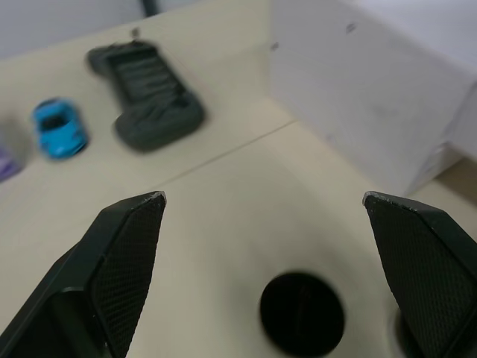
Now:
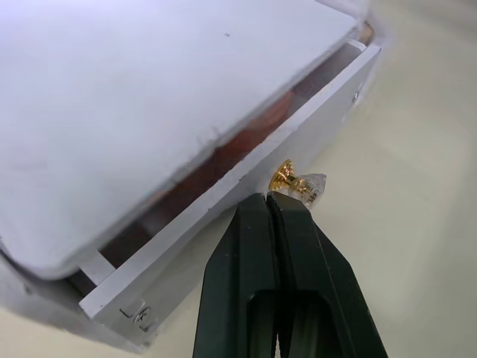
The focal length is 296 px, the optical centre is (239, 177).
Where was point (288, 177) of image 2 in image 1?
out of view
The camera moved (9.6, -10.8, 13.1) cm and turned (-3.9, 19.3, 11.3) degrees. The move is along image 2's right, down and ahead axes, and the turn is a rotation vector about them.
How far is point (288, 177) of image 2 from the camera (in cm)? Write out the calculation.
Same point in image 1: out of view, so can't triangulate
Depth by eye ≈ 10.6 cm
